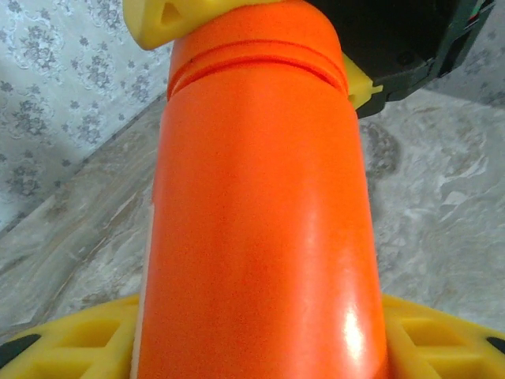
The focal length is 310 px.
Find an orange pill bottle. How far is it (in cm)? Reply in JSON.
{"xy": [260, 205], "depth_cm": 5.5}
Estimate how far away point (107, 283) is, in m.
0.356
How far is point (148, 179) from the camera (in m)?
0.451
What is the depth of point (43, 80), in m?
0.388
